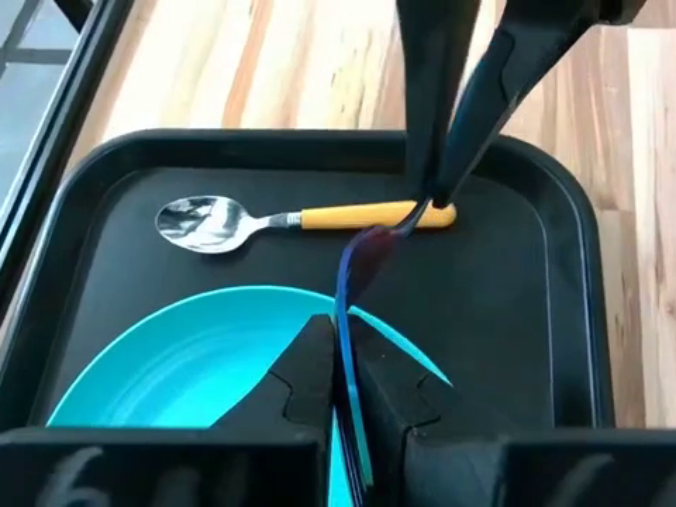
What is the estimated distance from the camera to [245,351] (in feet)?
0.889

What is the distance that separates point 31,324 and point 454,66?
0.302 meters

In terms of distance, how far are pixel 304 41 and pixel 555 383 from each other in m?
0.305

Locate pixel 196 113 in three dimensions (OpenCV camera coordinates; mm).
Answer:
(-114, -112, 356)

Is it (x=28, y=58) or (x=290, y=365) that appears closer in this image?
(x=290, y=365)

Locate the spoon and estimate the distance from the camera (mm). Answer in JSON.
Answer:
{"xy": [268, 221], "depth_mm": 310}

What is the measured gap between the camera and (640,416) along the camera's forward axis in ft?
0.821

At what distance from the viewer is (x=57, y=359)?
0.292 m

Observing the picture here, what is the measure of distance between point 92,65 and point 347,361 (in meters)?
0.406

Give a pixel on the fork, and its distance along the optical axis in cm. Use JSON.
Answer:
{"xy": [340, 331], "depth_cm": 9.3}

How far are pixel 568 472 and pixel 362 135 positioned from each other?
0.939 feet

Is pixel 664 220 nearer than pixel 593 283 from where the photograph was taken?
No

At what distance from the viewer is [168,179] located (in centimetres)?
33.4

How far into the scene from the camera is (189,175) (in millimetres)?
334

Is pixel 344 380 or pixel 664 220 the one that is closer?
pixel 344 380

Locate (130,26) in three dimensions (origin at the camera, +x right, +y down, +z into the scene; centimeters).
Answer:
(-19.1, -20.9, 40.3)

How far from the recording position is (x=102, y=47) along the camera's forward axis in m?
0.386

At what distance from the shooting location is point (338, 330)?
0.309ft

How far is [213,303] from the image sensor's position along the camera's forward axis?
0.263 m
